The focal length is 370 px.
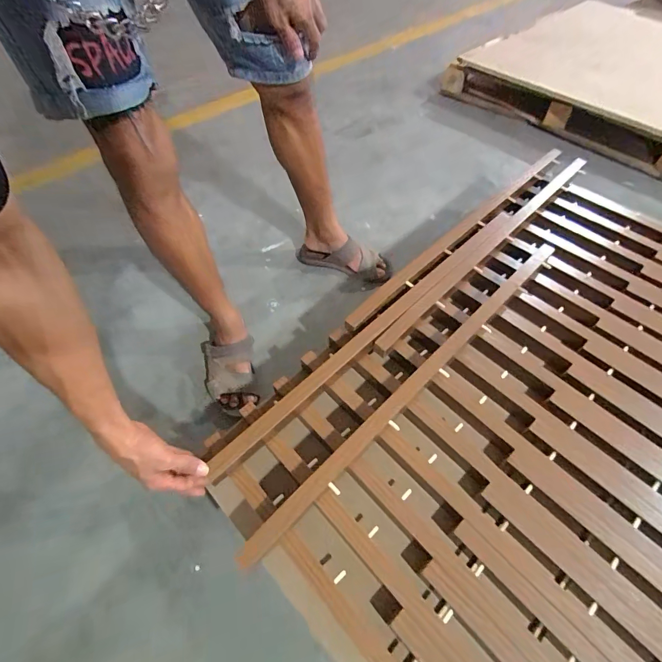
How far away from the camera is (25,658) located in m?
0.558

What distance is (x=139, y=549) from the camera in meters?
0.645

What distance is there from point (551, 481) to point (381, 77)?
1.777 metres

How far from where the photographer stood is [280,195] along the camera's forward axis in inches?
48.96

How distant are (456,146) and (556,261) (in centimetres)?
84.1

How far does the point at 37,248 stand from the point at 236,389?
49.1cm

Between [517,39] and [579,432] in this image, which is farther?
[517,39]

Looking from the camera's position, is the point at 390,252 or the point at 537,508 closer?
the point at 537,508

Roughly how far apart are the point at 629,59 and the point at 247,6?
2056mm

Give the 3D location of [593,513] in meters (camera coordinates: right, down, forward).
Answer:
(0.376, 0.261, 0.529)

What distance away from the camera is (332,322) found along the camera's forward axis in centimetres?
92.8

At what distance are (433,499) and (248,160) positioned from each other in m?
1.141

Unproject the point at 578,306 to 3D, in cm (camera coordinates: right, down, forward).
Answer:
(49.7, -4.9, 74.0)

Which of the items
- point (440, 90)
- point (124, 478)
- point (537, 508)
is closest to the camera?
point (537, 508)

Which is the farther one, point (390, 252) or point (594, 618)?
point (390, 252)

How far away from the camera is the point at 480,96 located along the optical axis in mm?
1541

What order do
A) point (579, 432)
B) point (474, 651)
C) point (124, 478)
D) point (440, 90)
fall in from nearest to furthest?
point (474, 651) < point (579, 432) < point (124, 478) < point (440, 90)

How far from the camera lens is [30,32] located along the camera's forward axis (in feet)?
1.195

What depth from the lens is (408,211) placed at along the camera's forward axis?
1.201 metres

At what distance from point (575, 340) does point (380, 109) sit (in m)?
1.284

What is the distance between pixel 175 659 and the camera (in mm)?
572

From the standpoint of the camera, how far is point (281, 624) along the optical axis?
60.1 centimetres

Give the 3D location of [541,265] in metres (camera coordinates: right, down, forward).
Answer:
(0.443, -0.138, 0.775)
